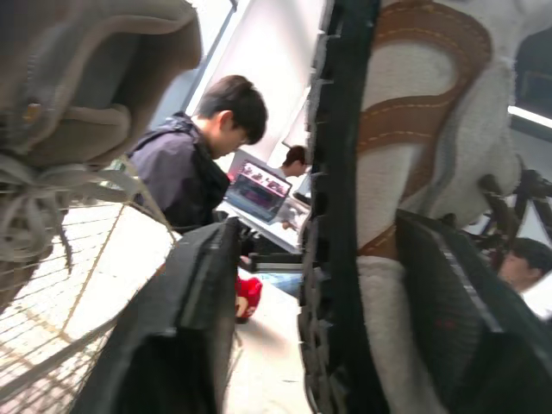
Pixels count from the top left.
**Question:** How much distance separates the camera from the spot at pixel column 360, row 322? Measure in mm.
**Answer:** Estimated at 81 millimeters.

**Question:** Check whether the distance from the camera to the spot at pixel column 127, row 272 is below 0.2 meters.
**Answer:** no

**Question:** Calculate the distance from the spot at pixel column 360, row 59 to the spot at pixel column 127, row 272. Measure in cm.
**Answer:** The distance is about 46.5 centimeters.

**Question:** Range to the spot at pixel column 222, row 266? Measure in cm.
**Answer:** Approximately 7.5 centimeters.

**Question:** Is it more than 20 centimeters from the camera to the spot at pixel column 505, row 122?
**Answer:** no

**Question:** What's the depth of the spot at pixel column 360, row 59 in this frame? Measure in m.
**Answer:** 0.085 meters.

